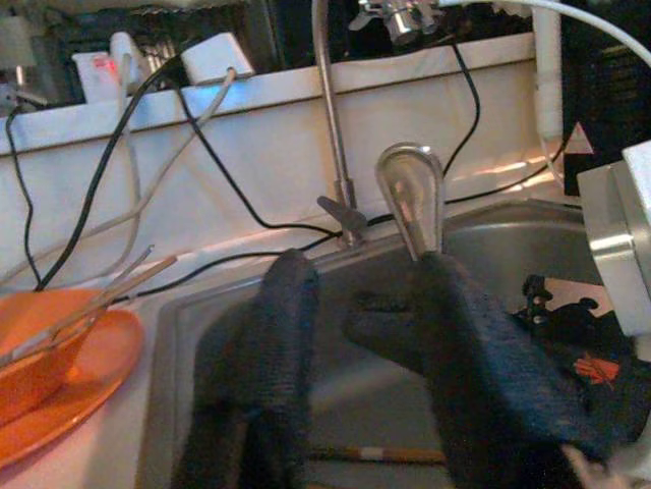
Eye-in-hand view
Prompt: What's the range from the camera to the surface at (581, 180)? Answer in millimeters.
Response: Somewhere near 149 millimeters.

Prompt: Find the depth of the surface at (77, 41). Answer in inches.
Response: Close to 18.5 inches.

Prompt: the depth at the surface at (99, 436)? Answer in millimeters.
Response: It's roughly 282 millimeters from the lens.

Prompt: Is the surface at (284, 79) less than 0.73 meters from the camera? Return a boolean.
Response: True

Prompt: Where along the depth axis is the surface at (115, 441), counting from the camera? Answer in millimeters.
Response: The surface at (115, 441) sits about 275 millimeters away.

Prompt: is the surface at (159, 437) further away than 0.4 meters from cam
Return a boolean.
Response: False

